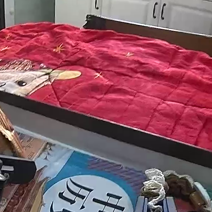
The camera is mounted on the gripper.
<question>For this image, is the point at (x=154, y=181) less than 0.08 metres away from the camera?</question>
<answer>no</answer>
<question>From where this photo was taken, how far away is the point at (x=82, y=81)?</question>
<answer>The point at (x=82, y=81) lies at roughly 0.386 metres from the camera.</answer>
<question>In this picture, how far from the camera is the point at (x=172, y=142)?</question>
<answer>The picture puts the point at (x=172, y=142) at a depth of 0.206 metres.</answer>
